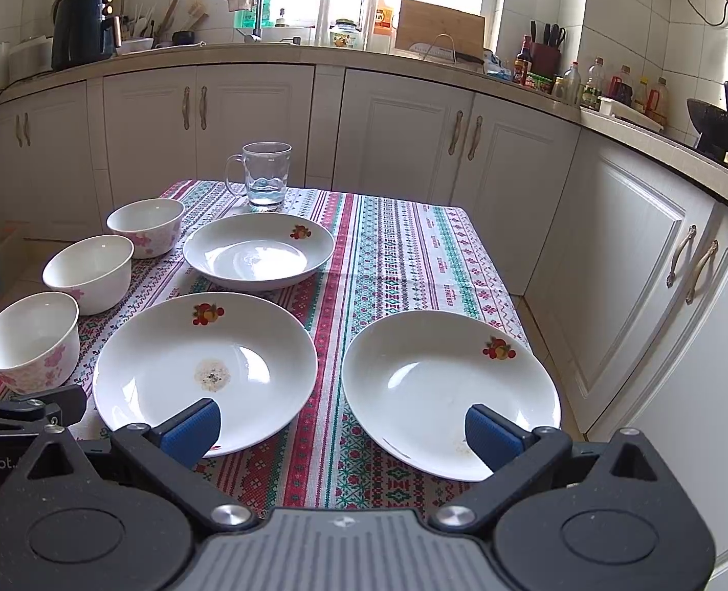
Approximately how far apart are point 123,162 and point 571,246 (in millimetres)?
1537

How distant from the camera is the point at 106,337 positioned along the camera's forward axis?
0.32 m

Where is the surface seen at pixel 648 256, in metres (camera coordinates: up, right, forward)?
(0.100, 0.658, 0.696)

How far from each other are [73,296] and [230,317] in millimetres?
168

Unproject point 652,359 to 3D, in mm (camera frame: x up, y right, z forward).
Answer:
(-128, 639, 654)

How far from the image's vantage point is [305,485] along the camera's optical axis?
232mm

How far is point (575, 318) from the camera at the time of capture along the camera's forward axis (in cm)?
100.2

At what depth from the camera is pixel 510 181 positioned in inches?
44.85

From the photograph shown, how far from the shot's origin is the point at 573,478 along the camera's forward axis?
0.08m

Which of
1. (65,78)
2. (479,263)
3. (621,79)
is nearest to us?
(479,263)

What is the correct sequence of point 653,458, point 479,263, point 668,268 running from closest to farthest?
point 653,458 < point 479,263 < point 668,268

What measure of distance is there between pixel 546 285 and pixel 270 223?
104.1cm

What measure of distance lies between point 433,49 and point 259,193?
1.13 m

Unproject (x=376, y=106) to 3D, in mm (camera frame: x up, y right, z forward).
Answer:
(560, 43, 1033)

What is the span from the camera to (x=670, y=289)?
61.3 cm

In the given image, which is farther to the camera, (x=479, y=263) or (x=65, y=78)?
(x=65, y=78)

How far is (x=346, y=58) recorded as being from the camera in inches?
36.06

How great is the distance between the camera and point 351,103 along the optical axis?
3.376 ft

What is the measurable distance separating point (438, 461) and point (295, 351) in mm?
145

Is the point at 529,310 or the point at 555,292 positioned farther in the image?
the point at 529,310

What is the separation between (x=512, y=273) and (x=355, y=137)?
2.418ft

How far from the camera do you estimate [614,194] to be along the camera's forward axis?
84.7 cm

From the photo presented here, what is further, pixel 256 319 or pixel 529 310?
pixel 529 310
